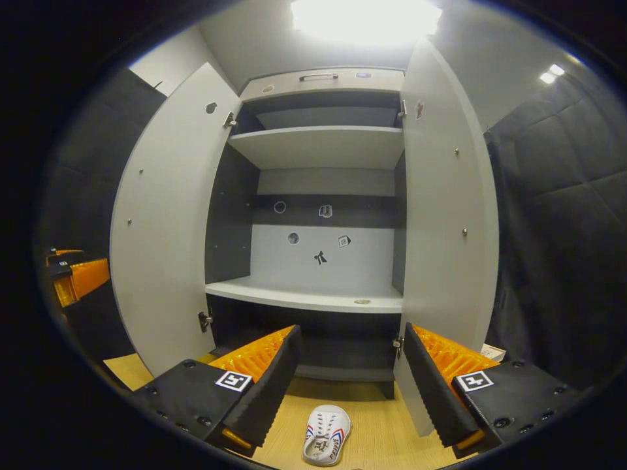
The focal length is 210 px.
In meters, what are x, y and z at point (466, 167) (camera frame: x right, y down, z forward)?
(0.143, -0.078, 0.153)

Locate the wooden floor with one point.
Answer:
(379, 424)

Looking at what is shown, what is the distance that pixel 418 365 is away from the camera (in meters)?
0.089

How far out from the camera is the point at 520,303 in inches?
21.53

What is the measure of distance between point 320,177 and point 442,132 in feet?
1.743

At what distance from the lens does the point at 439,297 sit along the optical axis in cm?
20.1

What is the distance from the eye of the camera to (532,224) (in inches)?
20.13

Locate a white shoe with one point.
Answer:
(326,434)

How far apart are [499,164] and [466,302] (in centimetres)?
114.2

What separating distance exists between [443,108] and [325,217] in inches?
21.14

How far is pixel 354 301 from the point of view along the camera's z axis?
1.385 ft

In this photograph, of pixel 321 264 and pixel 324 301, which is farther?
pixel 321 264

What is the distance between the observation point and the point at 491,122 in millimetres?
757

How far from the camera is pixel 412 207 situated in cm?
35.4

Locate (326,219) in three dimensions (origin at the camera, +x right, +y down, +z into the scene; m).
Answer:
(0.044, -0.057, 0.690)

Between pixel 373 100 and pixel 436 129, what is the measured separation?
367 millimetres

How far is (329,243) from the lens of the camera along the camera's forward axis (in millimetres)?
682

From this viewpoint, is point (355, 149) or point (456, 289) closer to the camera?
point (456, 289)

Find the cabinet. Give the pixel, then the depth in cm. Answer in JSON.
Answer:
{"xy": [307, 297], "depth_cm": 45.3}

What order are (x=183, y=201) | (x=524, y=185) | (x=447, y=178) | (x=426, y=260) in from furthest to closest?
1. (x=524, y=185)
2. (x=183, y=201)
3. (x=426, y=260)
4. (x=447, y=178)
